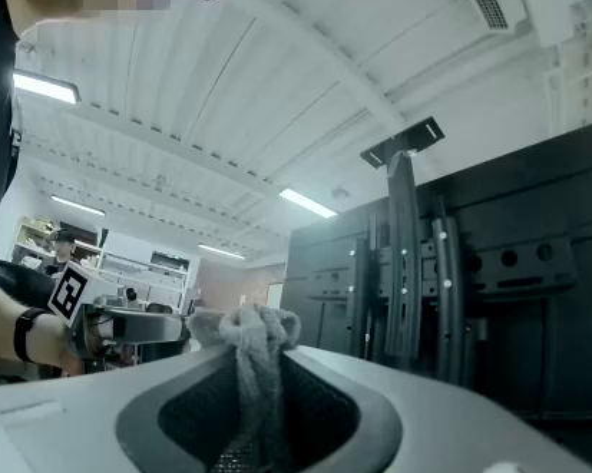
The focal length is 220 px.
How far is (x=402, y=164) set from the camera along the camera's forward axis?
55.6cm

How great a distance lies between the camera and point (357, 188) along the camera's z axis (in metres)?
2.72

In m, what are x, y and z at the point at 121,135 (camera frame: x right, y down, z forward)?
(-1.851, -1.113, 1.767)

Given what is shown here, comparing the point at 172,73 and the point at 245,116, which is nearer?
the point at 172,73

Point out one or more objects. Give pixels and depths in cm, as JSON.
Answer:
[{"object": "grey cloth", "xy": [263, 331], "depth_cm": 9.5}]

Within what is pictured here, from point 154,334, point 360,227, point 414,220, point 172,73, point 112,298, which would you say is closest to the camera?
point 154,334

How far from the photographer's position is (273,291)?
306.9cm

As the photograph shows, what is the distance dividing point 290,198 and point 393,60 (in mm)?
1545

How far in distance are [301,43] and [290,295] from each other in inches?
57.18

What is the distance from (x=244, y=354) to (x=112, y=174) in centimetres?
413.0

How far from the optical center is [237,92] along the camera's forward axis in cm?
157.8

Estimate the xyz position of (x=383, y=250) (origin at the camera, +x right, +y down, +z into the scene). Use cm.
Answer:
(22.0, 3.4, 53.7)

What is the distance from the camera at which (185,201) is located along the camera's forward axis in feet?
11.52

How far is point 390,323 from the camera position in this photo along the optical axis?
45.0cm

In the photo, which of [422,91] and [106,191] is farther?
[106,191]

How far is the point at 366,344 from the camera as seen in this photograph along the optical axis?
50.4cm

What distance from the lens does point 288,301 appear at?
894mm

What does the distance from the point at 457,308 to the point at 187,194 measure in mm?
3699
